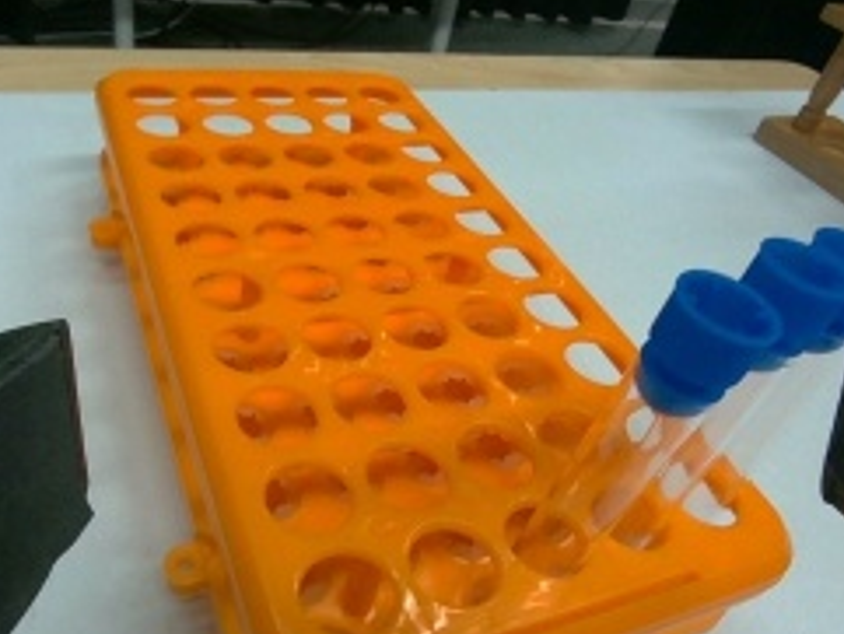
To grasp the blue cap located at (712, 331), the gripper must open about 1.5cm.
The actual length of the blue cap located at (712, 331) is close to 2.3cm.
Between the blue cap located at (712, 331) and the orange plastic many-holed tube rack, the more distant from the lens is the orange plastic many-holed tube rack.
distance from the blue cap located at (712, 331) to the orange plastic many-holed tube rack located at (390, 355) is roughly 9.5cm
